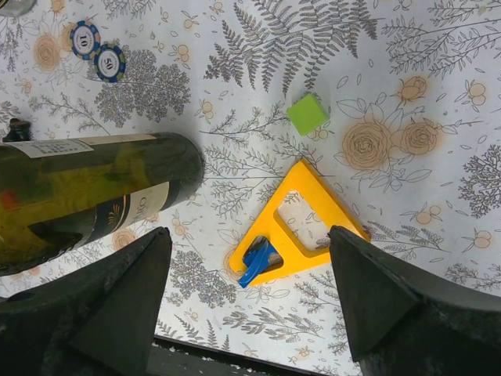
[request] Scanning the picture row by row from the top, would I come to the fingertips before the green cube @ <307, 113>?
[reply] no
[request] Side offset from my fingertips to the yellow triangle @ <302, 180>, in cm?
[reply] 4.6 centimetres to the right
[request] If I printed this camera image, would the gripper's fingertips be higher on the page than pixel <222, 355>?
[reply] yes
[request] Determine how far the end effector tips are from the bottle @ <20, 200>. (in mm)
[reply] 119 millimetres
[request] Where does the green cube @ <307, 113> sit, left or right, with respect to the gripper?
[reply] right
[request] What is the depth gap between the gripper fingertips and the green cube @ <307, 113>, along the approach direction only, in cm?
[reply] 14.5 centimetres
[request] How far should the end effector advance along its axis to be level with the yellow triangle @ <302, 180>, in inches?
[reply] 4.6 inches
